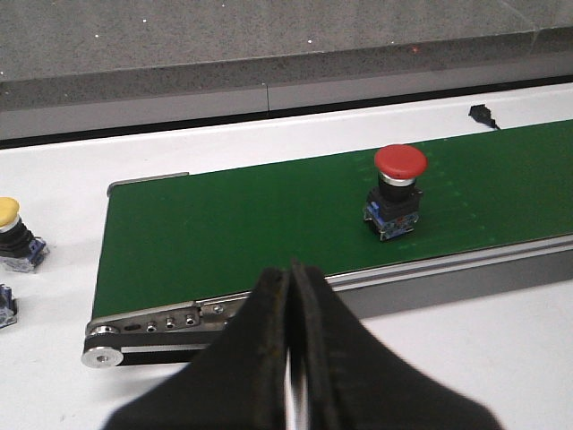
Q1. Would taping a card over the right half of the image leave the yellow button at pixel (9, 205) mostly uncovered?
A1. yes

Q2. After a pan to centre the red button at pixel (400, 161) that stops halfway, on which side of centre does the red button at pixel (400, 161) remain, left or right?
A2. right

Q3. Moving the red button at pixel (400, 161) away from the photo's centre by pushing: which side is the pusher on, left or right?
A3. left

